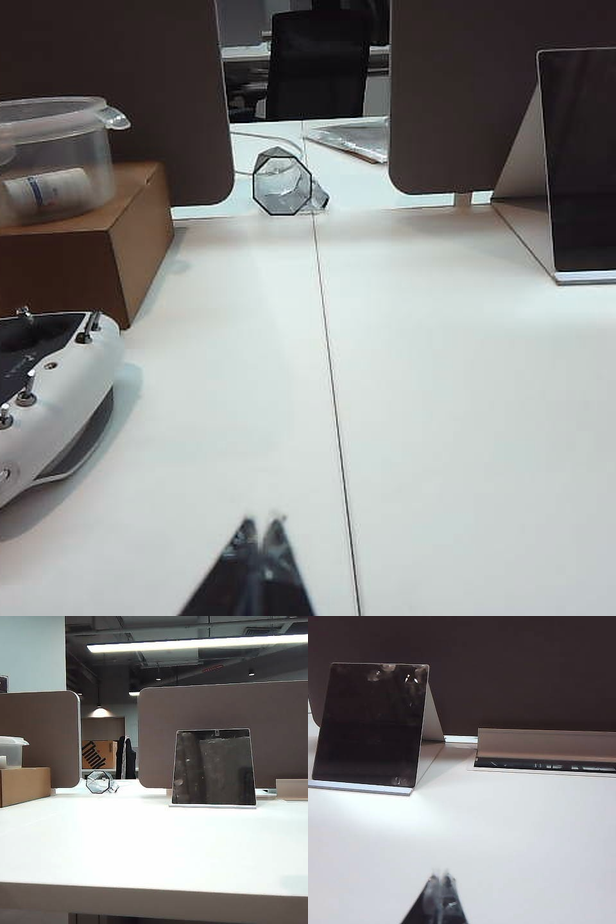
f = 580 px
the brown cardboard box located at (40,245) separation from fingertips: 432 mm
